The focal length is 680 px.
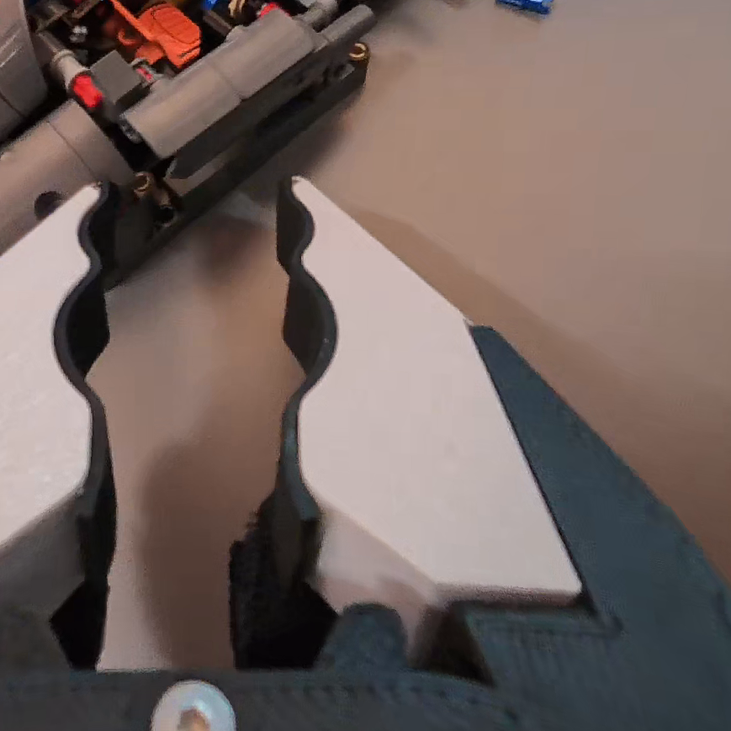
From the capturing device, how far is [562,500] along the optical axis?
8.0cm

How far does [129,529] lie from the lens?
0.535 feet

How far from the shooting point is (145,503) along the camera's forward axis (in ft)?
0.54

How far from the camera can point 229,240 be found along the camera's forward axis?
0.18 m

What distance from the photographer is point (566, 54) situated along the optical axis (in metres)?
0.21
